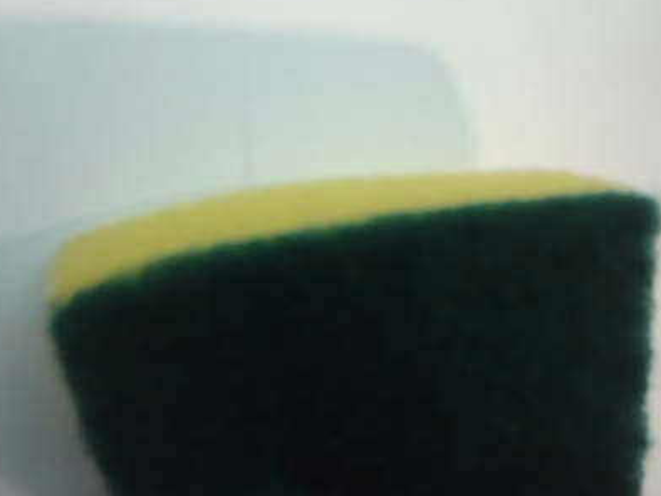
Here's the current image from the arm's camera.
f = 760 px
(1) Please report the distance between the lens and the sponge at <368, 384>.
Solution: The depth is 8.3 centimeters.
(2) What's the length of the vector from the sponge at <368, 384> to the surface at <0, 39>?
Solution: Around 5.8 centimeters, point to point.
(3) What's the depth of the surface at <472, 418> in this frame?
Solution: Roughly 8.7 centimeters.
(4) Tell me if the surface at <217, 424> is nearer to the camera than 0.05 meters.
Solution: no
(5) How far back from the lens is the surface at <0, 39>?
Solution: About 9.0 centimeters.
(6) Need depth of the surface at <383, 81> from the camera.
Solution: About 10.6 centimeters from the camera.
